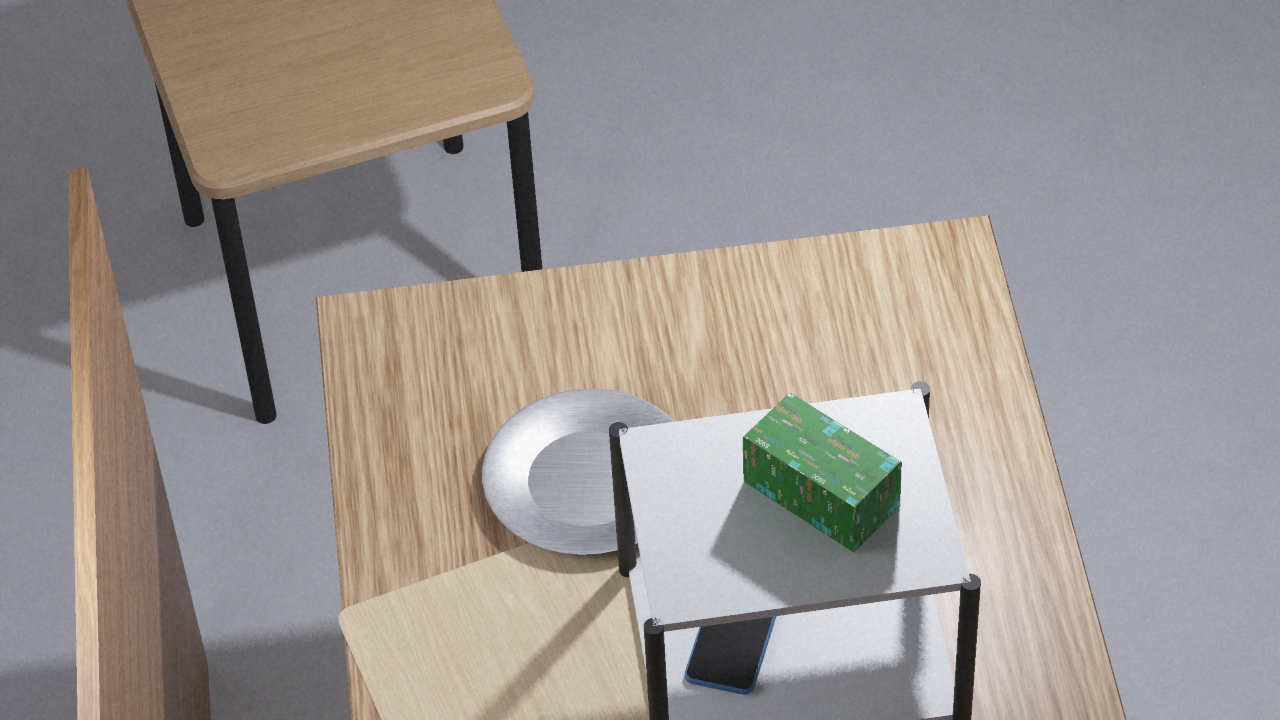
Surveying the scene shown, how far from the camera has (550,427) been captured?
337.7 centimetres

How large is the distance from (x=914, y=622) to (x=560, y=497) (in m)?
0.393

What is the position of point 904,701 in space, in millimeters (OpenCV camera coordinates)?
(256, 331, 3134)

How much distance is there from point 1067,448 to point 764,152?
0.665 m

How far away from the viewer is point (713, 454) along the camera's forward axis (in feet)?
10.067

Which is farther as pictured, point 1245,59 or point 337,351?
point 1245,59

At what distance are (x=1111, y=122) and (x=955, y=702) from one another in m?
1.653

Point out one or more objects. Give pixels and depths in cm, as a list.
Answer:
- plate (562, 468): 334.7 cm

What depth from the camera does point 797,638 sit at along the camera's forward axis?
125.48 inches

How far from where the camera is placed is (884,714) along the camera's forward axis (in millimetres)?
3125

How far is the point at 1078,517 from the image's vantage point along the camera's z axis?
13.516ft

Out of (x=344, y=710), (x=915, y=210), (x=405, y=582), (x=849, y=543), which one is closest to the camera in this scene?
(x=849, y=543)

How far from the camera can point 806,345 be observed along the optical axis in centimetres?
344.9

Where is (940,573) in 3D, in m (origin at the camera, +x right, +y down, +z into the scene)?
(0.276, 0.196, 2.968)

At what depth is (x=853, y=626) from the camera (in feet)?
10.479

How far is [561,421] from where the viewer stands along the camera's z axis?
3.381 m

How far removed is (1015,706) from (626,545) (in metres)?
0.414

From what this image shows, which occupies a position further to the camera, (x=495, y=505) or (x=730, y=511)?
(x=495, y=505)
